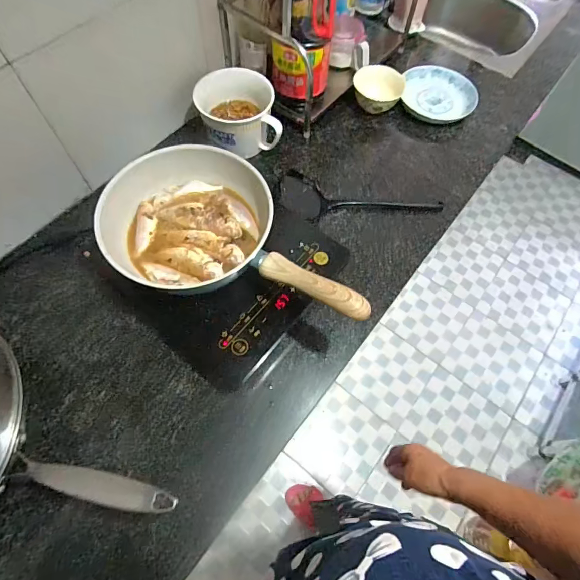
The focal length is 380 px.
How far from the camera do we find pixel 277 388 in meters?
0.575

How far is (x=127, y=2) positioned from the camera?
60.8 centimetres

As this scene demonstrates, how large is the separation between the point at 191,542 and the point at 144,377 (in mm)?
234

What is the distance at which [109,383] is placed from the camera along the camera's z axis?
57.1 cm

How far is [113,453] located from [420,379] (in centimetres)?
117.1

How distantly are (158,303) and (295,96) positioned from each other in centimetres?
50.1

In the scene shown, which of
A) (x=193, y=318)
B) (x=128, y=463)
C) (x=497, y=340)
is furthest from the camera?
(x=497, y=340)

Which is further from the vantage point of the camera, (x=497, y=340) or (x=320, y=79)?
(x=497, y=340)

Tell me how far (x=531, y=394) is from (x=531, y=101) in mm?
1046

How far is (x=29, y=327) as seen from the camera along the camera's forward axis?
605 mm

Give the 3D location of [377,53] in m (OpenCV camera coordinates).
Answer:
(0.244, -0.663, 1.055)

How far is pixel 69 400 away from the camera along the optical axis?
0.554 metres

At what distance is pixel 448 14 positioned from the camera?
1.146m

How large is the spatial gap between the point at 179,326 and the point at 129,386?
0.115 meters

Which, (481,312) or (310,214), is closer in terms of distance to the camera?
(310,214)

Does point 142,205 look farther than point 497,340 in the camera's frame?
No

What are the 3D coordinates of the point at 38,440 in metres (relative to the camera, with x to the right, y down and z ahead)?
(-0.350, 0.209, 0.523)

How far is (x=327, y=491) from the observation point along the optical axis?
1.241 m

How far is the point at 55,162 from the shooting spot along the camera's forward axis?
0.658m

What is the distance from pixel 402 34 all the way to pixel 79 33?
0.738 metres

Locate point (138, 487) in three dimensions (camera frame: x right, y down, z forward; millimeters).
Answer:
(-162, 212, 402)

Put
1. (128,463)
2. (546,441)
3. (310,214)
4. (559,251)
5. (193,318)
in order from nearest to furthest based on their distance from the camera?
1. (128,463)
2. (193,318)
3. (310,214)
4. (546,441)
5. (559,251)

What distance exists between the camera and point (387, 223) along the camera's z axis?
2.352 feet
